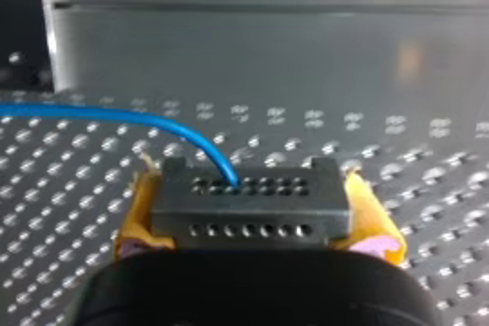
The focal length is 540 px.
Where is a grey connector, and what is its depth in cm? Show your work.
Pixel: (249, 196)
Edge pixels: (153, 202), (348, 202)
Size in pixels = 348 - 153 = 195 px
True size: about 4.1 cm
Depth = focal length * true size / size in pixels = 540 * 4.1 / 195 = 11.4 cm
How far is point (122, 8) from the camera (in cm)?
29.4
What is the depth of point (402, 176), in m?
0.273
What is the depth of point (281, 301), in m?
0.075
